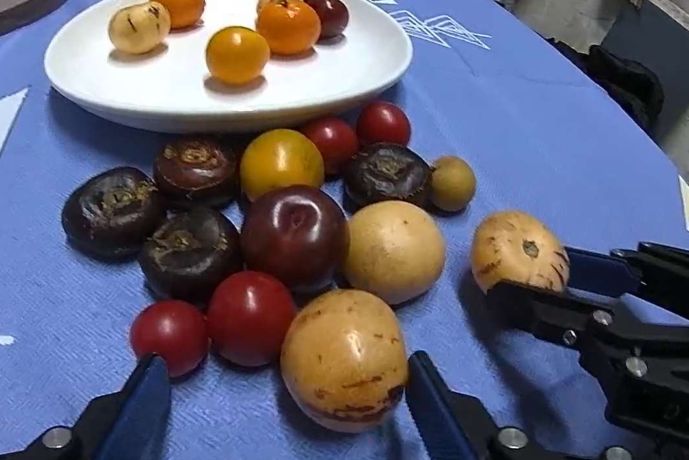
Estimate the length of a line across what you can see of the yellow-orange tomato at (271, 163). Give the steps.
Physical span ~ 3.5 cm
Opposite edges: (239, 170), (320, 154)
Span in pixels = sqrt((320 - 239)**2 + (170 - 154)**2) = 83 px
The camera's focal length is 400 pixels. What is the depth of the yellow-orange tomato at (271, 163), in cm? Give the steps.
Distance from the camera = focal length * physical span / span in pixels = 400 * 3.5 / 83 = 16.9 cm
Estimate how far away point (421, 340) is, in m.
0.152
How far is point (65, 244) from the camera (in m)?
0.166
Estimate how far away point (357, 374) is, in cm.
10.1
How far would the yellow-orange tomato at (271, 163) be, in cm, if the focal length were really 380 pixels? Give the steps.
Distance from the camera = focal length * physical span / span in pixels = 380 * 3.5 / 83 = 16.0 cm
